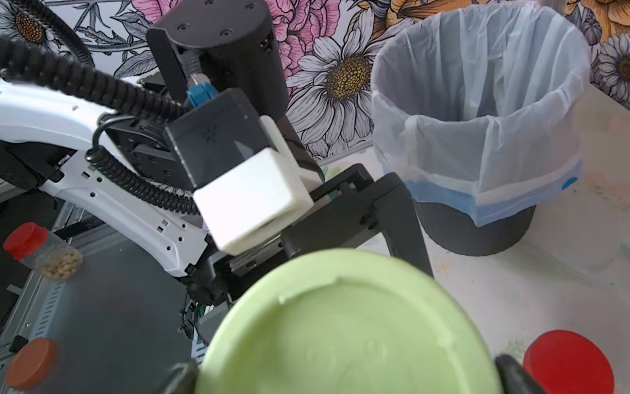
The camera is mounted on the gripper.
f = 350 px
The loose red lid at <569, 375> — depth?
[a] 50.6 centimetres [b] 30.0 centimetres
b
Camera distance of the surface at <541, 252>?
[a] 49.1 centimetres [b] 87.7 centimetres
a
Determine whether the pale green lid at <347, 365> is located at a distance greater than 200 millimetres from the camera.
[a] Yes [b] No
b
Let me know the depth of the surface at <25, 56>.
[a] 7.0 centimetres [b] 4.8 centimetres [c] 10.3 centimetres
c
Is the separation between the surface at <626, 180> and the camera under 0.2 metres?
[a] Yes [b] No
b
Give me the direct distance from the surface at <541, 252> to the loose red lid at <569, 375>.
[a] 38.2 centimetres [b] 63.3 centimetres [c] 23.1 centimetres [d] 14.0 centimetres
c
